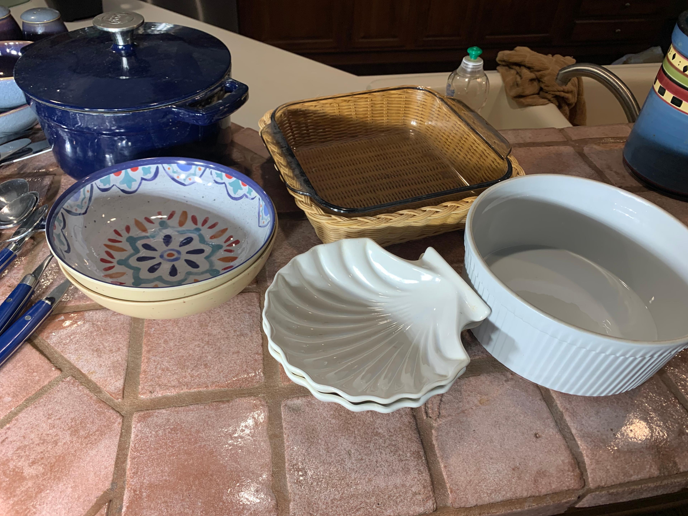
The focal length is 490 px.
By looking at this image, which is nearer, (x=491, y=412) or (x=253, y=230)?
(x=491, y=412)

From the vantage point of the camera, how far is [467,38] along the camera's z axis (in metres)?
2.28

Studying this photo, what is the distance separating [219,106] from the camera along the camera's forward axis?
1.92ft

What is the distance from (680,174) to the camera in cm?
69

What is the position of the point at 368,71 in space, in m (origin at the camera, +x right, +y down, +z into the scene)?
(0.12, -0.90, 2.34)

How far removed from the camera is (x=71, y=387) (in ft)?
1.54

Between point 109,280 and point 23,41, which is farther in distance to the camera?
point 23,41

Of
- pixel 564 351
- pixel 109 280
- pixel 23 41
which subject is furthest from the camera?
pixel 23 41

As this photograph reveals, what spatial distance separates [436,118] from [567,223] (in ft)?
1.04

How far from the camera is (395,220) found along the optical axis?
530 mm

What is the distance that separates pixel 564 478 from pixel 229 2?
6.70ft

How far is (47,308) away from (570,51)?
2.63 metres

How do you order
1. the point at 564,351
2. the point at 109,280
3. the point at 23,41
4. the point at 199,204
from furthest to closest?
the point at 23,41, the point at 199,204, the point at 109,280, the point at 564,351

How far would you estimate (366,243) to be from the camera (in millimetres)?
494

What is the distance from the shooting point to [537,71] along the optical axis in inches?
52.4

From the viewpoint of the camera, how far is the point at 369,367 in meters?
0.43

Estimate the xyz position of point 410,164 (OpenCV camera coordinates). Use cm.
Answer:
(10, -14, 75)

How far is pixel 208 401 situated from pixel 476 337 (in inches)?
10.6

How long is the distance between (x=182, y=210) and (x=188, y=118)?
12cm

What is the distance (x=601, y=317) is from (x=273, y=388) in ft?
1.11

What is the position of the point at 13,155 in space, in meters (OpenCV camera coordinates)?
(-0.49, -0.15, 0.72)

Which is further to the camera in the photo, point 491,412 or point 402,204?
point 402,204

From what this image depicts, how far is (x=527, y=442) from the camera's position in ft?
1.46
